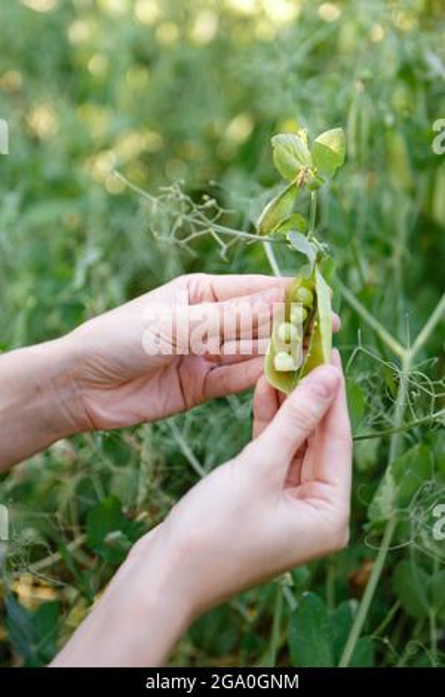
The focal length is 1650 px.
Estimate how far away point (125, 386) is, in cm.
91.4
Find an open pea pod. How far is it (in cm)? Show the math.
Pixel: (307, 329)
Edge pixels: (282, 390), (321, 273)
Apparent span = √((321 - 282)² + (390 - 273)²) = 123 px
Real span ≈ 6.0 cm
Distance from the camera = focal length × real span / apparent span = 1650 × 6.0 / 123 = 80.5 cm
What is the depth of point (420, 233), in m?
1.190
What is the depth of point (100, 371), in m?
0.891
